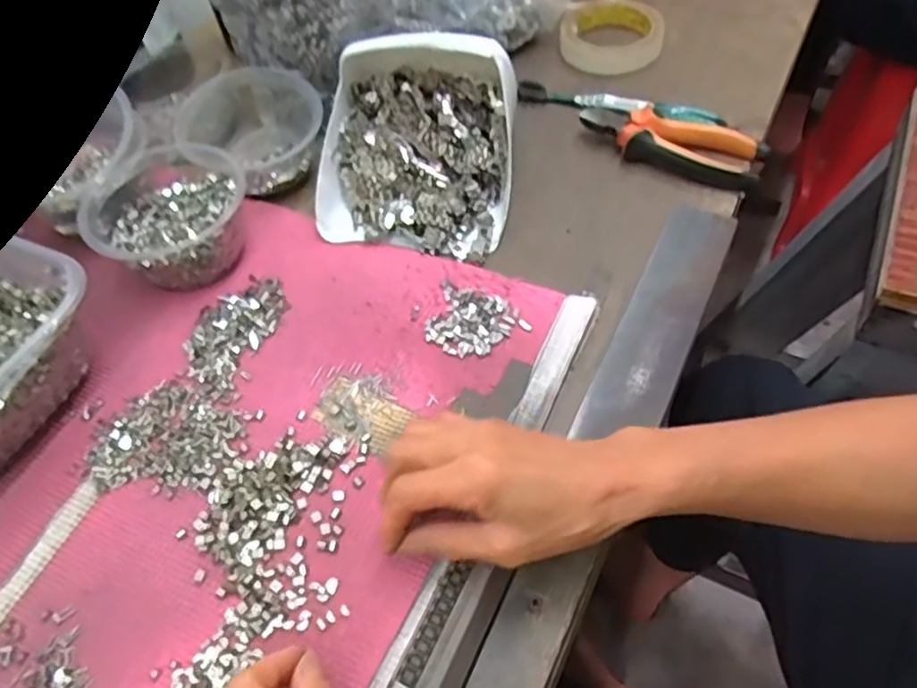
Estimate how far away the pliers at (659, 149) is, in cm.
56.2
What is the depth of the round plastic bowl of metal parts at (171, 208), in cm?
51.9
